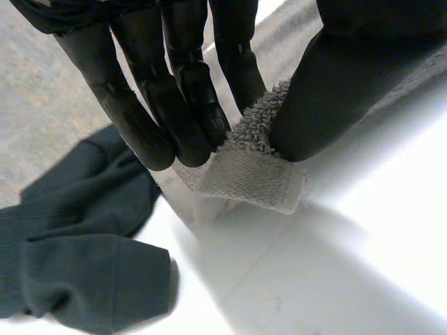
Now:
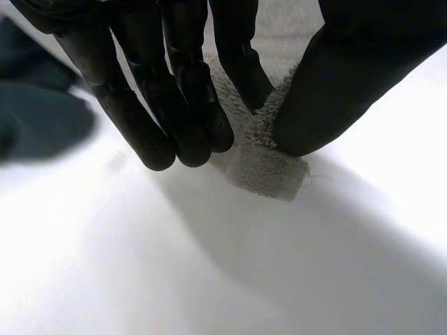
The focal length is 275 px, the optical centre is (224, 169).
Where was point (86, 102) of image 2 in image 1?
[168, 256]
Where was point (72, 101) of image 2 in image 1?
[150, 258]
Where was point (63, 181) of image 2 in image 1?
out of view
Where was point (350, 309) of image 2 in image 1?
out of view
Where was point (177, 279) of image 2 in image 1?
out of view
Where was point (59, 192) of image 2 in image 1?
out of view
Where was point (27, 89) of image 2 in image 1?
[96, 245]
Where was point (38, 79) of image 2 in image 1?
[111, 212]
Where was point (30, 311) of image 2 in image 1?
out of view
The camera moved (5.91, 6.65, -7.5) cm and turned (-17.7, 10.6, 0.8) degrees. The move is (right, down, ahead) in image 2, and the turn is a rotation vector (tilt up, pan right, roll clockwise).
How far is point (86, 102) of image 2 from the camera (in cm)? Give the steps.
In image 1: (168, 256)
Lens distortion: small
With the camera's turn undone = (168, 256) rotated by (17.7, -10.6, -0.8) degrees = (117, 171)
Shift in y = 171 - 102 = 69 px
Pixels from centre = 171 - 169 = 2 px
Depth = (focal length · move down - pixels from centre · move ahead) / shift = (275 · 6.65 - 2 · (-7.5)) / 69 = (1828.75 - (-15)) / 69 = 1843.75 / 69 = 26.7 cm
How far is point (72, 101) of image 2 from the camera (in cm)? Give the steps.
In image 1: (150, 258)
Lens distortion: small
With the camera's turn undone = (150, 258) rotated by (17.7, -10.6, -0.8) degrees = (98, 174)
Shift in y = 174 - 101 = 73 px
Pixels from centre = 174 - 169 = 5 px
Depth = (focal length · move down - pixels from centre · move ahead) / shift = (275 · 6.65 - 5 · (-7.5)) / 73 = (1828.75 - (-37.5)) / 73 = 1866.25 / 73 = 25.6 cm
